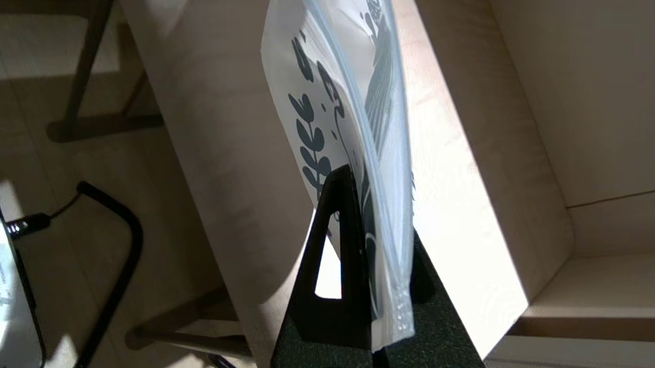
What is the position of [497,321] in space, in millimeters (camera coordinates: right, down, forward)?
(133, 108, 307)

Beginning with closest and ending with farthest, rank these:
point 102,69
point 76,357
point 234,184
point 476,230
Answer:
point 234,184 → point 476,230 → point 76,357 → point 102,69

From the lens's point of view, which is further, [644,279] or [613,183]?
[613,183]

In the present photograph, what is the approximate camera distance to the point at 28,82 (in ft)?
2.75

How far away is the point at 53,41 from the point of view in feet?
2.91

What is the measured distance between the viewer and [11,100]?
810 millimetres

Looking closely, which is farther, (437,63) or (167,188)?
(167,188)

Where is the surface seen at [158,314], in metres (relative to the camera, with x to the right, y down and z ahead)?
(-0.373, 0.288, 0.852)

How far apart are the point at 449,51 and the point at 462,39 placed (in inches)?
1.32

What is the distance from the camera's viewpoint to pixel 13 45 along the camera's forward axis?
33.09 inches

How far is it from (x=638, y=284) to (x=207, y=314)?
2.728 ft

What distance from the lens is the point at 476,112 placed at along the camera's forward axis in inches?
14.32

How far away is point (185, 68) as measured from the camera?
218mm

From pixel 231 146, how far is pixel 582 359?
0.52 meters

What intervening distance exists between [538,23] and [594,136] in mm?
130

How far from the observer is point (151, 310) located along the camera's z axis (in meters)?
0.85

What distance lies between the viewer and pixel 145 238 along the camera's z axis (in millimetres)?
879

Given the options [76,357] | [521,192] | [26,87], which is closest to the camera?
[521,192]

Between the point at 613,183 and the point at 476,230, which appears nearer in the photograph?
the point at 476,230

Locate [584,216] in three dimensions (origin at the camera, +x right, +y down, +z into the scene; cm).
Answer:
(28.1, 3.5, 43.0)

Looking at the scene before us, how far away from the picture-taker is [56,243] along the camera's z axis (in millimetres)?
782

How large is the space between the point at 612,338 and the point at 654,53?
0.25 metres

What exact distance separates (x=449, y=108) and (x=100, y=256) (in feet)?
2.59
